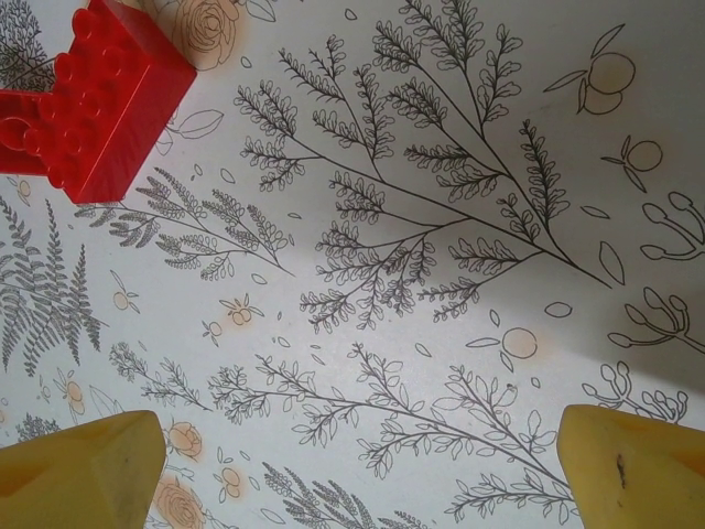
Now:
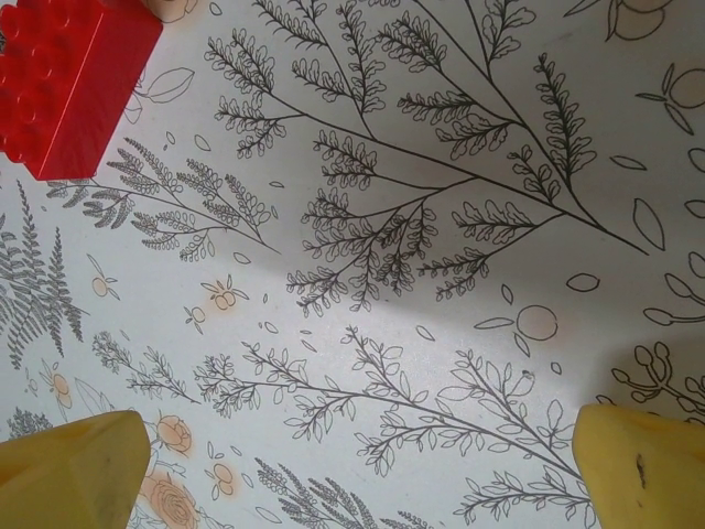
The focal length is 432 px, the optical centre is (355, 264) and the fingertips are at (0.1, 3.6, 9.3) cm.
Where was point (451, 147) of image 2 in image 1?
[449, 191]
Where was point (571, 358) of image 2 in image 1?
[548, 374]
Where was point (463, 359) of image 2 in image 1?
[455, 373]
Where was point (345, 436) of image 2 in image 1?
[348, 442]
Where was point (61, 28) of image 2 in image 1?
[112, 76]
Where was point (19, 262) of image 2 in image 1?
[41, 275]
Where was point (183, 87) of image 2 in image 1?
[212, 126]
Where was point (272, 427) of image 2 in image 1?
[280, 433]
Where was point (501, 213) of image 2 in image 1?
[491, 249]
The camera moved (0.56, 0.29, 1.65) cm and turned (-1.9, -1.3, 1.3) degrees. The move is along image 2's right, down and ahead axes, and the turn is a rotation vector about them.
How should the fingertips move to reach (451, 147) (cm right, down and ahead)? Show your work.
In image 1: (449, 191)
Lens distortion: small
With the camera's turn undone = (449, 191) rotated by (1.9, 1.3, -1.3) degrees = (458, 174)
Disparity in y = 174 − 147 = 27 px
Pixels from centre = 174 − 264 = -90 px
Depth = (focal length × move down − pixels from centre × move ahead) ÷ disparity = (432 × 0.29 − (-90) × 1.65) ÷ 27 = (125.28 − (-148.5)) ÷ 27 = 273.78 ÷ 27 = 10.1 cm
Right of the camera = (x − centre x) × depth ÷ focal length = (451 − 355) × 10.1 ÷ 432 = 2.2 cm
Down from the camera = (y − centre y) × depth ÷ focal length = (147 − 264) × 10.1 ÷ 432 = -2.7 cm
From the fingertips = (right, down, depth) − fingertips = (2.2, -2.7, 10.1) − (0.1, 3.6, 9.3) = (2.1, -6.3, 0.8) cm
Between the fingers? no
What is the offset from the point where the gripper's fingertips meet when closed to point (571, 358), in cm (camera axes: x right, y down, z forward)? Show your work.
In image 1: (548, 374)
Lens distortion: small
With the camera's turn undone = (548, 374) rotated by (1.9, 1.3, -1.3) degrees = (561, 355)
Disparity in x = 561 − 571 = -10 px
Pixels from centre = 561 − 355 = 206 px
Depth = (focal length × move right − pixels from centre × move ahead) ÷ disparity = (432 × 0.56 − 206 × 1.65) ÷ (-10) = (241.92 − 339.9) ÷ (-10) = -97.98 ÷ (-10) = 9.8 cm
Right of the camera = (x − centre x) × depth ÷ focal length = (571 − 355) × 9.8 ÷ 432 = 4.9 cm
Down from the camera = (y − centre y) × depth ÷ focal length = (358 − 264) × 9.8 ÷ 432 = 2.1 cm
From the fingertips = (right, down, depth) − fingertips = (4.9, 2.1, 9.8) − (0.1, 3.6, 9.3) = (4.8, -1.5, 0.5) cm
Between the fingers? maybe
